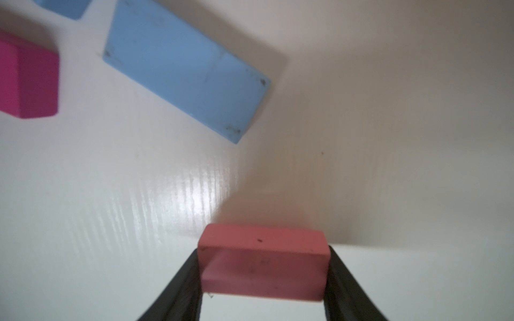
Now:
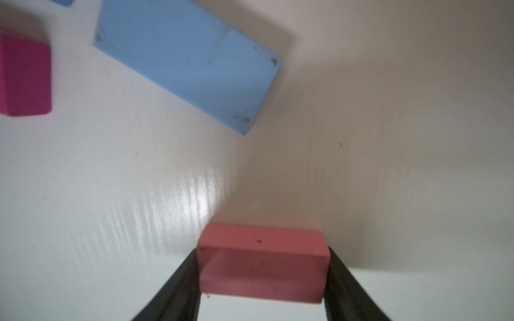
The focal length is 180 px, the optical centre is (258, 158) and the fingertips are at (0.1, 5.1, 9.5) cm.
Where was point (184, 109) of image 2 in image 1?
[182, 117]
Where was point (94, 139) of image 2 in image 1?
[98, 140]
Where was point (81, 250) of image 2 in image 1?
[81, 242]
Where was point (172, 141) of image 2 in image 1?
[171, 145]
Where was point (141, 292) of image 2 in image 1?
[137, 282]
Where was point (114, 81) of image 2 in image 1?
[118, 90]
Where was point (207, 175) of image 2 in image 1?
[201, 176]
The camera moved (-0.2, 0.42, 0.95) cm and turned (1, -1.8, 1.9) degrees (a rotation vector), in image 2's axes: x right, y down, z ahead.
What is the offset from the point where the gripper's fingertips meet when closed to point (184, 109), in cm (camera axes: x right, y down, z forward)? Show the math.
Match in image 1: (182, 117)
Lens distortion: small
Corrected for the turn = (182, 117) rotated by (-1, 1.8, -1.9) degrees = (188, 123)
Disparity in y = 123 − 109 = 14 px
Pixels from centre = 123 − 158 = -35 px
Depth = (focal length × move down − pixels from centre × move ahead) / disparity = (180 × 0.42 − (-35) × 0.95) / 14 = (75.6 − (-33.25)) / 14 = 108.85 / 14 = 7.8 cm
Right of the camera = (x − centre x) × depth / focal length = (184 − 258) × 7.8 / 180 = -3.2 cm
Down from the camera = (y − centre y) × depth / focal length = (109 − 158) × 7.8 / 180 = -2.1 cm
From the fingertips = (right, down, depth) − fingertips = (-3.2, -2.1, 7.8) − (0.1, 5.1, 9.5) = (-3.3, -7.2, -1.7) cm
Between the fingers? no
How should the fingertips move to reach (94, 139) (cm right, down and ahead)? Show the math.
Match in image 1: (98, 140)
Lens distortion: small
Corrected for the turn = (98, 140) rotated by (-1, 1.8, -1.9) degrees = (108, 149)
Disparity in x = 108 − 94 = 14 px
Pixels from centre = 108 − 258 = -150 px
Depth = (focal length × move right − pixels from centre × move ahead) / disparity = (180 × (-0.2) − (-150) × 0.95) / 14 = (-36 − (-142.5)) / 14 = 106.5 / 14 = 7.6 cm
Right of the camera = (x − centre x) × depth / focal length = (94 − 258) × 7.6 / 180 = -6.9 cm
Down from the camera = (y − centre y) × depth / focal length = (139 − 158) × 7.6 / 180 = -0.8 cm
From the fingertips = (right, down, depth) − fingertips = (-6.9, -0.8, 7.6) − (0.1, 5.1, 9.5) = (-7.0, -5.9, -1.9) cm
Between the fingers? no
